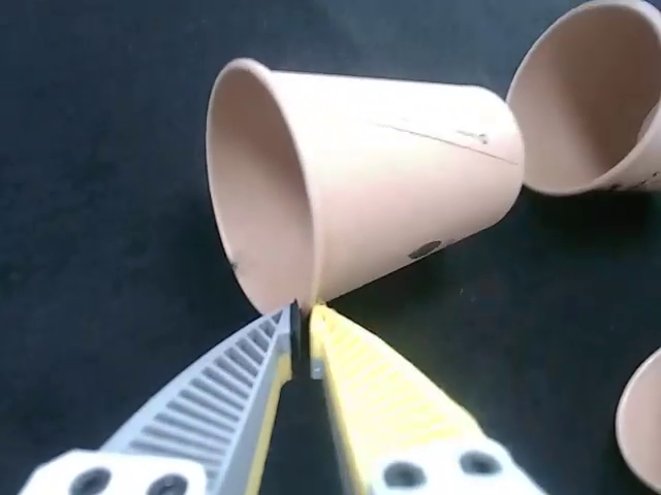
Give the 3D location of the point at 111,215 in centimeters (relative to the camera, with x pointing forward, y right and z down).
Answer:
(16.5, -7.3, -1.0)

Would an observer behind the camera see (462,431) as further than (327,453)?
No

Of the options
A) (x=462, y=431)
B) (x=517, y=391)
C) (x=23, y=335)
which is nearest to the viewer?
(x=462, y=431)

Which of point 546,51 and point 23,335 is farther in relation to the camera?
point 546,51

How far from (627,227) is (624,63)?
82mm

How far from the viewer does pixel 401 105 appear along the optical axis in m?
0.137

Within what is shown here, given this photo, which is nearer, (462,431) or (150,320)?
(462,431)

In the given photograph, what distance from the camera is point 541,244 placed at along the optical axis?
21.0 centimetres

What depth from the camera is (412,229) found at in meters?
0.139

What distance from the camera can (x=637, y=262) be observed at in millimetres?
223

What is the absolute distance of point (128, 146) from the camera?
177 millimetres

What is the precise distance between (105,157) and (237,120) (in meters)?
0.054

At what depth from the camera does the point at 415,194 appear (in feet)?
0.441

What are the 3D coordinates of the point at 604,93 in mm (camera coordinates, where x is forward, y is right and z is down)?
(201, 122, -64)

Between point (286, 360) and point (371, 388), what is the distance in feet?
0.098

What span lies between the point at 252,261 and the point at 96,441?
72 mm

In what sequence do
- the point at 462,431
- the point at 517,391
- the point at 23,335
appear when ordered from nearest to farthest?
1. the point at 462,431
2. the point at 23,335
3. the point at 517,391

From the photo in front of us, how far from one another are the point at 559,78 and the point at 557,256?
7.7 cm

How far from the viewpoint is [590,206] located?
0.228 meters

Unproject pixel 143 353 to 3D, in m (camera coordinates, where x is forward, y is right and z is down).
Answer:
(0.150, -0.056, 0.036)

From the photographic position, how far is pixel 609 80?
0.645 feet

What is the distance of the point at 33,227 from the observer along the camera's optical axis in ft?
0.513

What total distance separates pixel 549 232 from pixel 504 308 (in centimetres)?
4.8
